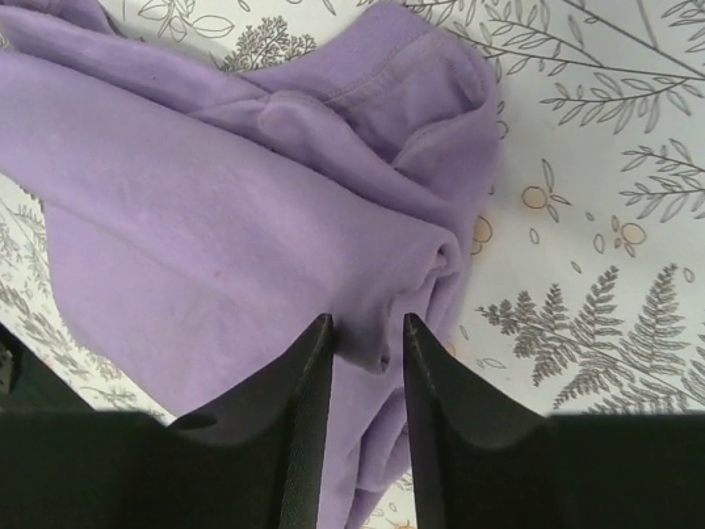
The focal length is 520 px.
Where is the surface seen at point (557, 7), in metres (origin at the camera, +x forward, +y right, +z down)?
(0.149, 0.061, -0.076)

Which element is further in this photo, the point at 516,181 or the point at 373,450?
the point at 373,450

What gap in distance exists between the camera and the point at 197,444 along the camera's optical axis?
43 mm

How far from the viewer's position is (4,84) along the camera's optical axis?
210mm

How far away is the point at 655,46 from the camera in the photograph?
0.465ft

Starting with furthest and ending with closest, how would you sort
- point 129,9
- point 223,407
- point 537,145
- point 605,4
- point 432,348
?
point 129,9
point 537,145
point 605,4
point 432,348
point 223,407

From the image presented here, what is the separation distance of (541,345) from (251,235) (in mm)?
120

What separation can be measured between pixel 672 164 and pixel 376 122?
0.096 metres

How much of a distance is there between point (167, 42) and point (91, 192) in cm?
7.9

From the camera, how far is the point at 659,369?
182 millimetres

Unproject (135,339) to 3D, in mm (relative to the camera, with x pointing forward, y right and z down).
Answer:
(270, -112, 39)

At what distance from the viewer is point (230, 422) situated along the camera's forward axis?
73mm

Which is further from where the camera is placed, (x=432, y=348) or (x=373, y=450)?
(x=373, y=450)

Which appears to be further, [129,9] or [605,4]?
[129,9]

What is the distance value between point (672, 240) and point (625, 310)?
0.030 metres

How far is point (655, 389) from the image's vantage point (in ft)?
0.609

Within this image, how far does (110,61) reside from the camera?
212mm

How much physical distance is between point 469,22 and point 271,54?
0.079 meters

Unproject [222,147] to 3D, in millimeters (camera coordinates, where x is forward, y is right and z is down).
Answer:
(170, -42, -38)

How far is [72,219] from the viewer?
27.2 centimetres

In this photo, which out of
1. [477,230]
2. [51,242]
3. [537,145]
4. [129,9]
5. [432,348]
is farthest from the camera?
[51,242]

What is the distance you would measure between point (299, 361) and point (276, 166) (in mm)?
77

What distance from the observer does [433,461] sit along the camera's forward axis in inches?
2.97
